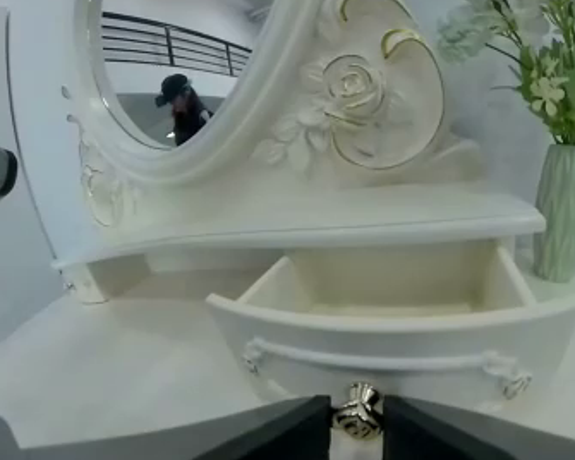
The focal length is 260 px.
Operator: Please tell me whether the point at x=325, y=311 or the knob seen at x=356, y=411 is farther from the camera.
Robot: point at x=325, y=311
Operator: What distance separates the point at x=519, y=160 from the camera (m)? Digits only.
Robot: 0.185
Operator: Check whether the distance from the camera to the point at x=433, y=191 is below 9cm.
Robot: no
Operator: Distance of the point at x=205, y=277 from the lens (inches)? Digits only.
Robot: 15.0
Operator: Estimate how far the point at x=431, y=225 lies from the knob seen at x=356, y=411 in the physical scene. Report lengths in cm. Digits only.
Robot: 9.9
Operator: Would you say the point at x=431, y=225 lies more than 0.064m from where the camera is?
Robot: yes
